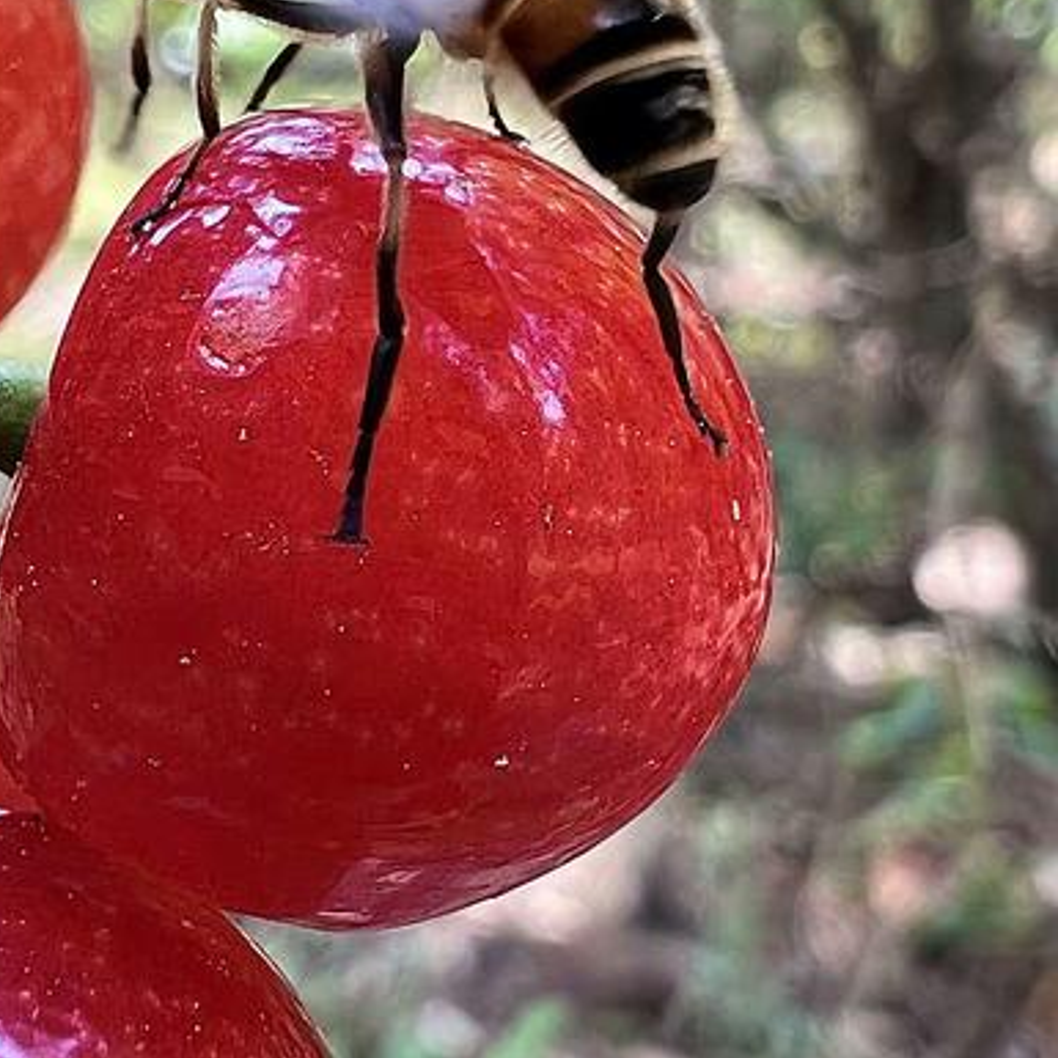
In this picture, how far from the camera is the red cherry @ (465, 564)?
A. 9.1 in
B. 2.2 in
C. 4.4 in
B.
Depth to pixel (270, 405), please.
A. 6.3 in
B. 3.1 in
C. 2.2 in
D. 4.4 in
C.
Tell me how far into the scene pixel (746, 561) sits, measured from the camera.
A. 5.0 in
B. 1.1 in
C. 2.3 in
C.
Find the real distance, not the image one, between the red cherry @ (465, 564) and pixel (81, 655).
0.3 in.
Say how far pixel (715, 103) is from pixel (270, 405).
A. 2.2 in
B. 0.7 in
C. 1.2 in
B.
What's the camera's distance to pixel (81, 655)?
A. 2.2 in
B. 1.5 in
A.
